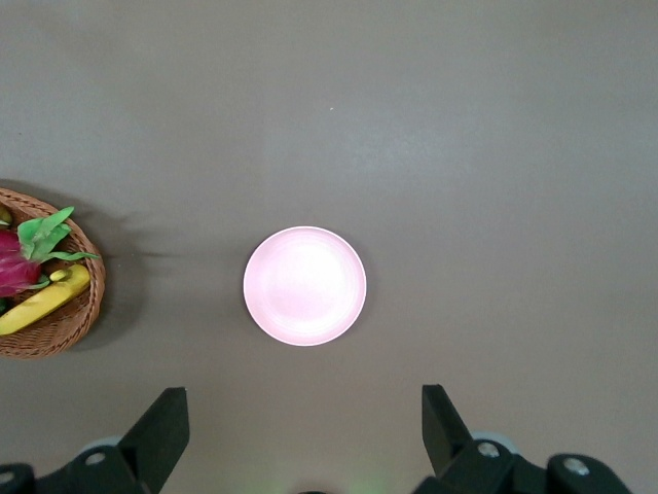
From this vantage point, how far off is point (59, 220)? Answer: 0.540 meters
how much further is point (372, 462) than point (46, 102) from the cam Answer: 0.105 meters
Distance from camera to point (546, 42): does it exceed 0.83 meters? Return a boolean. Answer: false
From the camera, how far is point (378, 431)? Answer: 0.702 meters
What's the straight distance from point (231, 333) over to point (352, 320)? Answer: 0.203 meters
